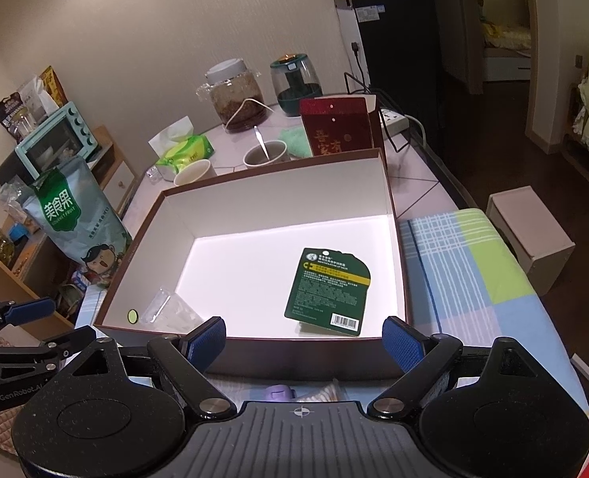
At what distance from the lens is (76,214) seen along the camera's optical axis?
1.261 ft

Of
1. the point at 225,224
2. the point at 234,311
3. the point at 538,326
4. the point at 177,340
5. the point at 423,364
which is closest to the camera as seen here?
the point at 423,364

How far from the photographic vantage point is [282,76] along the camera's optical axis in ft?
2.299

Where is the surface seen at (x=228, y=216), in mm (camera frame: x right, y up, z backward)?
(-106, 36, -470)

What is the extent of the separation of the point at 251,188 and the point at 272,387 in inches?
10.68

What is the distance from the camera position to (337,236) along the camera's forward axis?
0.426 m

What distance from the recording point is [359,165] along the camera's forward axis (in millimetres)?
369

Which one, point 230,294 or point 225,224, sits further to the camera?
point 225,224

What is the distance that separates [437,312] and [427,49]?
93.6cm

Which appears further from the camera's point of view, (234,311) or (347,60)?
(347,60)

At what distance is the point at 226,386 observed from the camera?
317 mm

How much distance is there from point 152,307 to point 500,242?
46.7 centimetres

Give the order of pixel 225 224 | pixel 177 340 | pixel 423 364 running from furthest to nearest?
1. pixel 225 224
2. pixel 177 340
3. pixel 423 364

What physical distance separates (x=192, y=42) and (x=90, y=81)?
20.17 inches

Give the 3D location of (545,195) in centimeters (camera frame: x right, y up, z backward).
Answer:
(137.3, 25.5, -118.0)

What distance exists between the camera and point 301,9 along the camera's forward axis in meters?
0.906

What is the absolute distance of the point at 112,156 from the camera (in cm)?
123.8

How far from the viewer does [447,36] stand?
1988mm

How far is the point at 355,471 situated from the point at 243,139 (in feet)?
2.609

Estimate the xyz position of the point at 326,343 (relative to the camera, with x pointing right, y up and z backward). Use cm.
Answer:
(2.3, -7.7, -20.9)

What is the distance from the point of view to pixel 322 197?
0.420 meters

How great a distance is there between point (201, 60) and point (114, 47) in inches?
16.16
